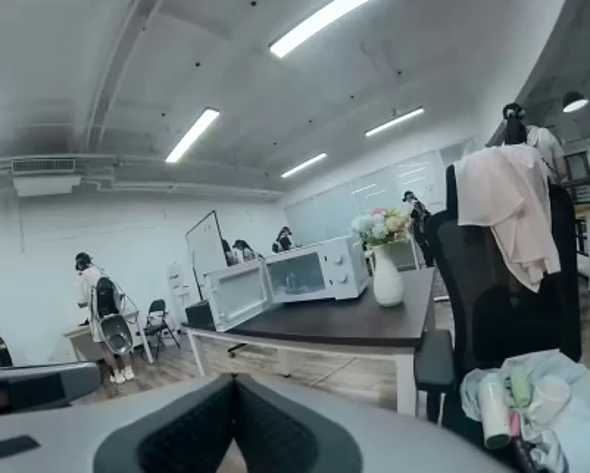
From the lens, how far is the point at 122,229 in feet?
10.52

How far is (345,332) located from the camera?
606 millimetres

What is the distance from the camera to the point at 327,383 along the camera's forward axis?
150.7cm

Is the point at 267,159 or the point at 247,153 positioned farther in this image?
the point at 267,159

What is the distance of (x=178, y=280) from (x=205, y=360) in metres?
2.75

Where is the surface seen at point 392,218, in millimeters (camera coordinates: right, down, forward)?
(295, -56, 686)

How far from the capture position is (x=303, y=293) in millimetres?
1035

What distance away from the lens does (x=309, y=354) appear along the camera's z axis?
6.844ft

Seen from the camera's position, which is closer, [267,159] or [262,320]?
[262,320]

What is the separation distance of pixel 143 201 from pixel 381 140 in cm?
566.5

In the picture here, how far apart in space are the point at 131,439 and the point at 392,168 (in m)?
6.19

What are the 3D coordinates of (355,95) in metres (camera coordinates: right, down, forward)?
(1.385, -2.988, 4.531)

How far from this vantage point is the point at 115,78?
1.85 meters

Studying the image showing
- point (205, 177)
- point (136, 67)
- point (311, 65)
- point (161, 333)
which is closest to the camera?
point (136, 67)

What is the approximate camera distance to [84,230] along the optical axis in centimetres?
265.0

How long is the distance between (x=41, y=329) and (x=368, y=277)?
409.9 cm

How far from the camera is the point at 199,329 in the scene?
1.01 metres

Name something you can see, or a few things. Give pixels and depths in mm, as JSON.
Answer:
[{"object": "microwave", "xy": [314, 270], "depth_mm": 1010}]
